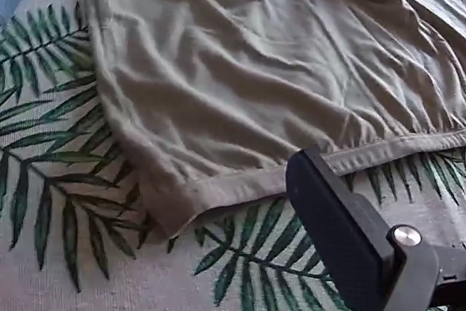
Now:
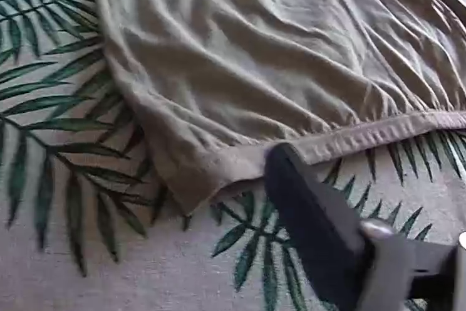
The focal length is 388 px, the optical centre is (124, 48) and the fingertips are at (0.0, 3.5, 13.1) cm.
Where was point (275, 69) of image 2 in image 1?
[256, 103]
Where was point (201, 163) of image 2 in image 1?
[182, 193]
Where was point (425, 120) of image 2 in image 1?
[404, 144]
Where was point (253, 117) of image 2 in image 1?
[233, 149]
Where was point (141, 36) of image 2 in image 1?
[131, 75]
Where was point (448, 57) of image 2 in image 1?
[432, 80]
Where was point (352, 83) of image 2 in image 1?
[330, 113]
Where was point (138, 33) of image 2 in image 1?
[128, 72]
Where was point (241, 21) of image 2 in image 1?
[225, 57]
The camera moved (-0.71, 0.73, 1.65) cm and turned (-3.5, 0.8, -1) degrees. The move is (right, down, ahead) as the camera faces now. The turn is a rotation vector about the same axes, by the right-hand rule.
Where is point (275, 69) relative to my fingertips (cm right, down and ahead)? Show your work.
In image 1: (256, 103)
Lens distortion: small
With the camera's turn undone = (256, 103) rotated by (3.5, -0.8, 1) degrees = (248, 81)
Parallax in x = 248 - 275 = -27 px
Pixels from centre = 248 - 124 = 124 px
Depth = (focal length * move right - pixels from centre * move ahead) / parallax = (388 * (-0.71) - 124 * 1.65) / (-27) = (-275.48 - 204.6) / (-27) = -480.08 / (-27) = 17.8 cm
Right of the camera: about 7.4 cm
Down from the camera: about 1.0 cm
Offset = (right, down, depth) - fingertips = (7.4, 1.0, 17.8) - (0.0, 3.5, 13.1) = (7.4, -2.5, 4.7) cm
Is that point where the fingertips would close? no
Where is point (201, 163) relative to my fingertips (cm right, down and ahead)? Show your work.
In image 1: (182, 193)
Lens distortion: small
With the camera's turn undone = (182, 193) rotated by (3.5, -0.8, 1) degrees = (173, 167)
Parallax in x = 173 - 201 = -28 px
Pixels from centre = 173 - 124 = 49 px
Depth = (focal length * move right - pixels from centre * move ahead) / parallax = (388 * (-0.71) - 49 * 1.65) / (-28) = (-275.48 - 80.85) / (-28) = -356.33 / (-28) = 12.7 cm
Right of the camera: about 2.7 cm
Down from the camera: about 3.9 cm
Offset = (right, down, depth) - fingertips = (2.7, 3.9, 12.7) - (0.0, 3.5, 13.1) = (2.7, 0.4, -0.4) cm
Is that point where the fingertips would close? maybe
